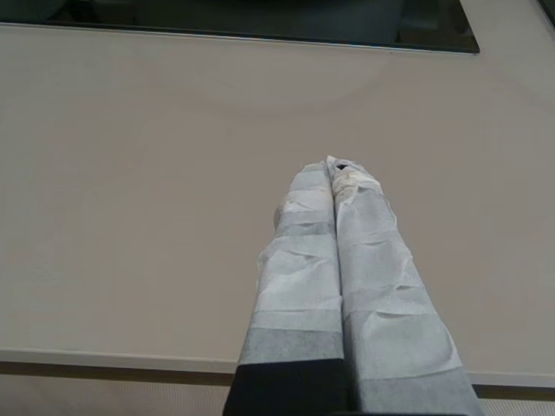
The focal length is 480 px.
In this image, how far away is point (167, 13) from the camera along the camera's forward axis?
403mm

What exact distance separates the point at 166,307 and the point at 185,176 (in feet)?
0.28

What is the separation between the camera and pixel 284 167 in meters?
0.30

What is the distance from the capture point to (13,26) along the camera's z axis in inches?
15.21

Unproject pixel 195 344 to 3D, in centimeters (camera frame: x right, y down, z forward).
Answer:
(-3.9, 6.6, 23.1)

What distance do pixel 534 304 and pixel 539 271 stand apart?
0.86 inches

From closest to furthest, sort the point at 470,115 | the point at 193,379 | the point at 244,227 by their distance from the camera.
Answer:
the point at 193,379 → the point at 244,227 → the point at 470,115

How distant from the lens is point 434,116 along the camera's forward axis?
13.20 inches

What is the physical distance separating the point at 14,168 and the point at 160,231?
0.348 ft

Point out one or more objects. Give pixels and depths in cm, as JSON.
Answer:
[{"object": "beige countertop", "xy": [114, 190], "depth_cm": 28.8}]

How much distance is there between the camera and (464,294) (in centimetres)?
25.0

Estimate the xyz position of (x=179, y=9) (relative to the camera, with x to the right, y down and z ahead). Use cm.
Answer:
(-8.3, -17.0, 40.6)

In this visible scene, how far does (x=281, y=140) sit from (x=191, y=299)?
126mm

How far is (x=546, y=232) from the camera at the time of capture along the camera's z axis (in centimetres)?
27.6

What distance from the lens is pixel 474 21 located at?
1.346ft

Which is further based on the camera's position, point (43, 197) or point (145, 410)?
point (43, 197)

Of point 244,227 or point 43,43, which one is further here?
point 43,43

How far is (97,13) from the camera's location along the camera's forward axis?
1.311 ft
